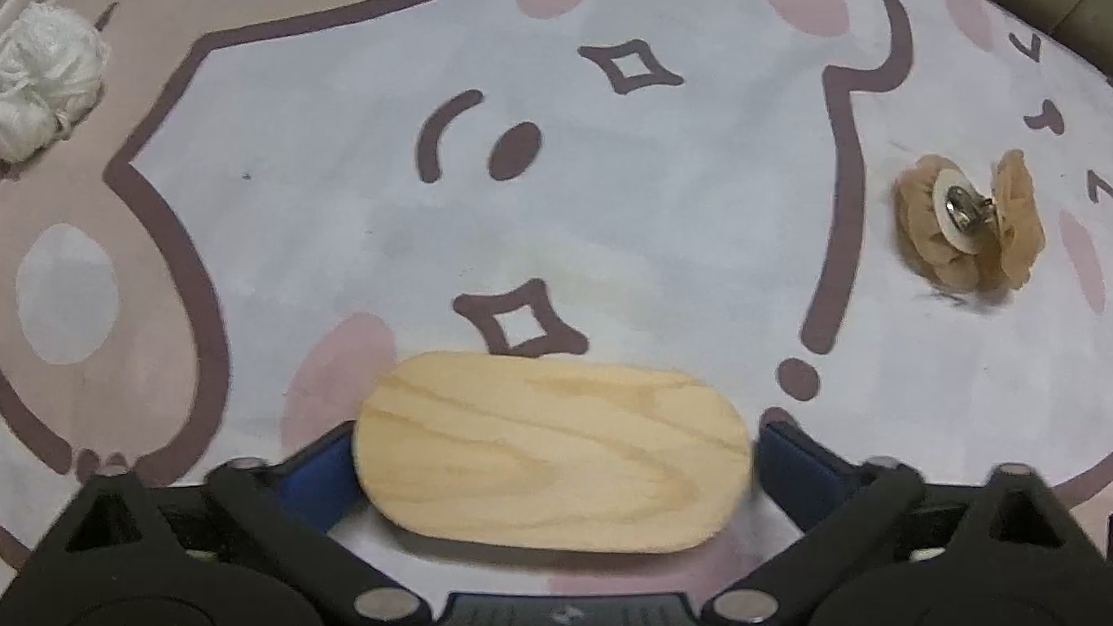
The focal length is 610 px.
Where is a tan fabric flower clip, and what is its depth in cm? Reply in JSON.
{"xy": [967, 230], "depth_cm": 17.2}
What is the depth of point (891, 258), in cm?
18.2
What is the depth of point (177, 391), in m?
0.150
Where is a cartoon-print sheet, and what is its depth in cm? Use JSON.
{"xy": [650, 181], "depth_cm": 18.4}
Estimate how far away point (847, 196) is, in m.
0.189
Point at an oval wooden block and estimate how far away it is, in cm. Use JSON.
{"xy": [552, 458], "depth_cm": 12.6}
